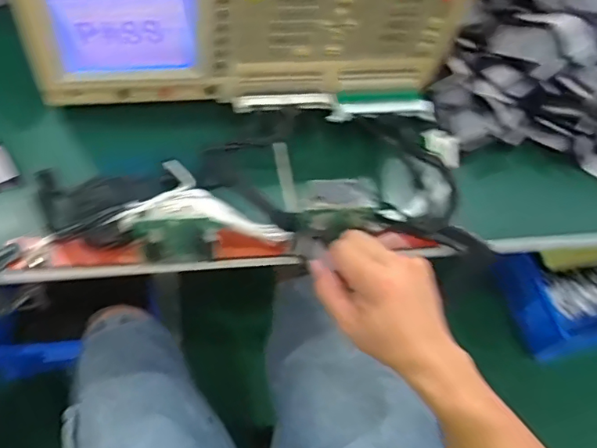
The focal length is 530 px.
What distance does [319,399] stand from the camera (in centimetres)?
59.8

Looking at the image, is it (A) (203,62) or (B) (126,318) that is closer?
(A) (203,62)

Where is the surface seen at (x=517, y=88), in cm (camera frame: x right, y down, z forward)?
(23.2, -14.5, 60.3)

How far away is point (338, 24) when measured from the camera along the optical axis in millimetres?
534

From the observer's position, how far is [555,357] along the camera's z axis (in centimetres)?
135.9

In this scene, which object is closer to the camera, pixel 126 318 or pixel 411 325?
pixel 411 325

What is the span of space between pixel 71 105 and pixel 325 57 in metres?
0.279

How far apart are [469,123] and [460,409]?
33.0cm

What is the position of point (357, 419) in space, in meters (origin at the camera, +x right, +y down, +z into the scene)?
(0.060, 0.205, 0.565)

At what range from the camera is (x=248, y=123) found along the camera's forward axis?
22.62 inches

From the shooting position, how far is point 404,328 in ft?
1.390

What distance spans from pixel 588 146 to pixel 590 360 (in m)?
0.933

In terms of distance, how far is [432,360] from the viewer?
0.425 meters

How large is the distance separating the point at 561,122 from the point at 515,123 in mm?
45

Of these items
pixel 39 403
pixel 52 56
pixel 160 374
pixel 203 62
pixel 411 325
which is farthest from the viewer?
pixel 39 403

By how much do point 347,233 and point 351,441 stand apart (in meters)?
0.234

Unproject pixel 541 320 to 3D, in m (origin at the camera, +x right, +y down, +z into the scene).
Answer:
(0.562, 0.228, 1.319)

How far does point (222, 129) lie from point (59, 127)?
0.590ft

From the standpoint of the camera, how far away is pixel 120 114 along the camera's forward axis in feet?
1.885

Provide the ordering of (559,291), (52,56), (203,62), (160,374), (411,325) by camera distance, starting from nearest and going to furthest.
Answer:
(411,325) → (52,56) → (203,62) → (160,374) → (559,291)

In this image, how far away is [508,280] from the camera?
1.290 meters

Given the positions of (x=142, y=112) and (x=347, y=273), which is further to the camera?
(x=142, y=112)

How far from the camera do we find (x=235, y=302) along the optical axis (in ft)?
4.288
